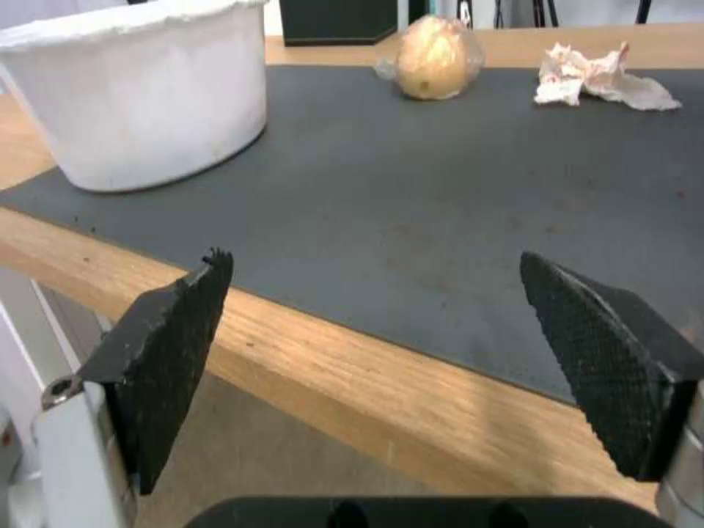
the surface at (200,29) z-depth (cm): 25.5
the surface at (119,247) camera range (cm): 24.2
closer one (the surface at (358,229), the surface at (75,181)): surface at (358,229)
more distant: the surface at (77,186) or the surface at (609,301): surface at (77,186)
